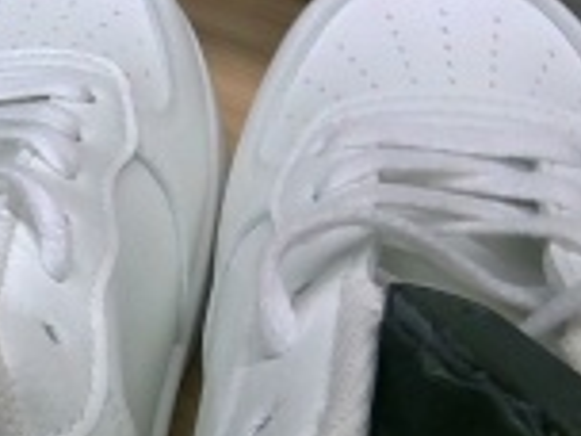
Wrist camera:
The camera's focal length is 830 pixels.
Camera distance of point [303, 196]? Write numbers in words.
Sixteen centimetres.

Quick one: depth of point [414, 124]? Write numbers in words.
Seventeen centimetres.

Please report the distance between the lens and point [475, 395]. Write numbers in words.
Eight centimetres.

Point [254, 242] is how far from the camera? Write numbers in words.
Seventeen centimetres.

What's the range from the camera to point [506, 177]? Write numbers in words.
Sixteen centimetres.

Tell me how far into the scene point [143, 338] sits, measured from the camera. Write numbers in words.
Seventeen centimetres.

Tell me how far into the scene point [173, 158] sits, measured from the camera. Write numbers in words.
Nineteen centimetres.

